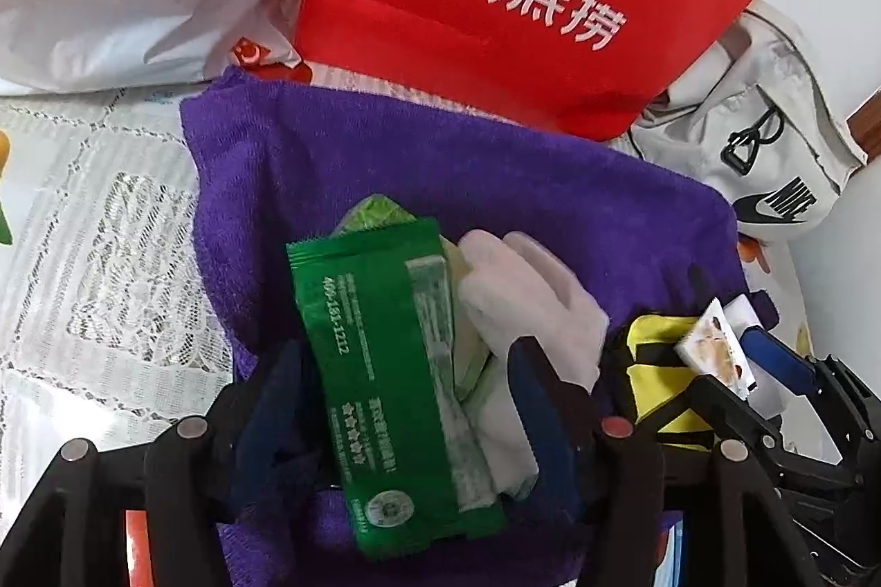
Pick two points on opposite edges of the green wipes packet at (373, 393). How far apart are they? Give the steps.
Real size ≈ 4.4 cm
Opposite edges: (326, 404), (452, 375)
Size in pixels = √((452 - 326)² + (404 - 375)²) = 129 px
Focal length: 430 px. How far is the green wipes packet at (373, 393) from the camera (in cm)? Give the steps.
Distance from the camera = focal length × real size / size in pixels = 430 × 4.4 / 129 = 14.7 cm
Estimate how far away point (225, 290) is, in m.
0.123
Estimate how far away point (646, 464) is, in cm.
6.2
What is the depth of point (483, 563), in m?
0.125
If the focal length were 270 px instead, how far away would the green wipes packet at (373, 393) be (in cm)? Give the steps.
Distance from the camera = focal length × real size / size in pixels = 270 × 4.4 / 129 = 9.2 cm
